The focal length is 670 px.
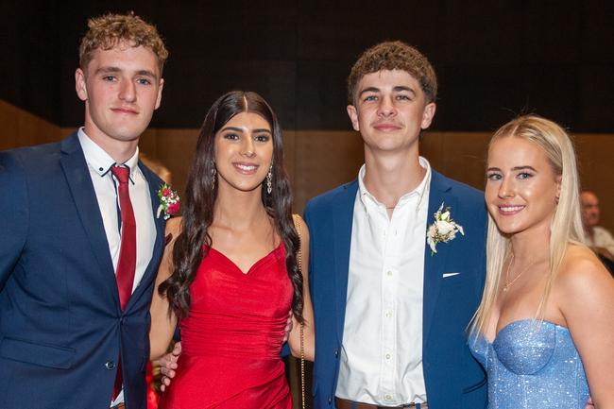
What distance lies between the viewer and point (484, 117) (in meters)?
9.39

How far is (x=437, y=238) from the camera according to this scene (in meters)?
3.00

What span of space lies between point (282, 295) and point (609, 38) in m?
7.89

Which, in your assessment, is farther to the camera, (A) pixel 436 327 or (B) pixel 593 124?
(B) pixel 593 124

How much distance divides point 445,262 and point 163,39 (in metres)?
7.05

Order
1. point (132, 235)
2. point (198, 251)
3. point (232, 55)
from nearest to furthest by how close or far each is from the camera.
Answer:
point (132, 235)
point (198, 251)
point (232, 55)

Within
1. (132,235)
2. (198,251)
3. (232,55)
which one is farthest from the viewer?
(232,55)

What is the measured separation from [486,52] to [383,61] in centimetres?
655

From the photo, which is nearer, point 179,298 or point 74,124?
point 179,298

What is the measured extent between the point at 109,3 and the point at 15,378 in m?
7.70

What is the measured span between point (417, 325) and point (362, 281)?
0.33 metres

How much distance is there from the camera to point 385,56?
3.29 m

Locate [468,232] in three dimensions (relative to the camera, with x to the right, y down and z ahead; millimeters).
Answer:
(747, 131, 3104)

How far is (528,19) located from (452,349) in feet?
24.6

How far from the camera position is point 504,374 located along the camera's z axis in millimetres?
2656

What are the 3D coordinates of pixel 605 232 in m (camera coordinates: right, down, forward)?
(3.28, 0.31, 7.38)

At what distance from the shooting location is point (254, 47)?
9273 millimetres

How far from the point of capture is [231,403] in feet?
10.1

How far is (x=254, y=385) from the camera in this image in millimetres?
3096

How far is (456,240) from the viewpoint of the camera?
304 centimetres

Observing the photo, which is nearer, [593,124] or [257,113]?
[257,113]

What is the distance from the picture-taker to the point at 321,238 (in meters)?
3.29

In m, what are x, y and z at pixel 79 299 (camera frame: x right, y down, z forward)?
(-0.84, 0.35, 2.46)
